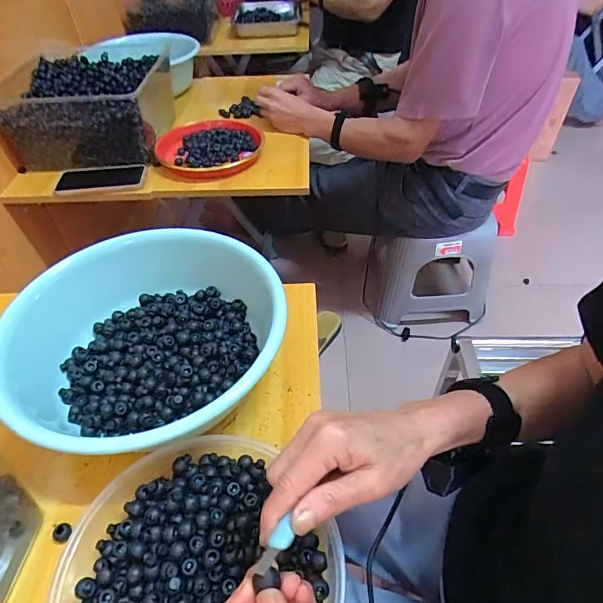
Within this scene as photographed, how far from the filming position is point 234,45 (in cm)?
139.9

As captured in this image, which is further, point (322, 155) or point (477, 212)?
point (322, 155)

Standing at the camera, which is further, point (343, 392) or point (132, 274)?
point (343, 392)

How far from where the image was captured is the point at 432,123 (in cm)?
79.1

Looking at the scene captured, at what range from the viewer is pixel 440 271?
1.31 metres

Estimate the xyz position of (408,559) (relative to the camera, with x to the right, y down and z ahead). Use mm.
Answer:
(111, 268, 434)

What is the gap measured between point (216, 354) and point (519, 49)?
26.87 inches

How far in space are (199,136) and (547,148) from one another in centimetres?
153.4

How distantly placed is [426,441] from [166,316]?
363 mm

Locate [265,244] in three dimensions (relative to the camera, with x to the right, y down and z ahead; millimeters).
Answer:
(-117, -185, 1399)

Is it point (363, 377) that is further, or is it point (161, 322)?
point (363, 377)

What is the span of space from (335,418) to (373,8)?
57.61 inches

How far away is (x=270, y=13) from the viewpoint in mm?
1482

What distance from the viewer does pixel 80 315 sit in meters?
0.53

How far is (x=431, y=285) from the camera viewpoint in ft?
4.40

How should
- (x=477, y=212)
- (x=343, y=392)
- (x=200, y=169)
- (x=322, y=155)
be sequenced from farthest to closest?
1. (x=322, y=155)
2. (x=343, y=392)
3. (x=477, y=212)
4. (x=200, y=169)

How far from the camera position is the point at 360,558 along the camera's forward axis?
1.458ft

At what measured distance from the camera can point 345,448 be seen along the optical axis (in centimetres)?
26.5

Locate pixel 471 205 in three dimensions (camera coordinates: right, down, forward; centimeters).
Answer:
(37.4, -21.0, 95.7)

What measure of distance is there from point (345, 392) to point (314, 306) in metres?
0.57

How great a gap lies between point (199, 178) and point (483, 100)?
534 millimetres

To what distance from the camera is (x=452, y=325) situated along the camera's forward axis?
120.0 centimetres

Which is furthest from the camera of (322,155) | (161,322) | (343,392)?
(322,155)
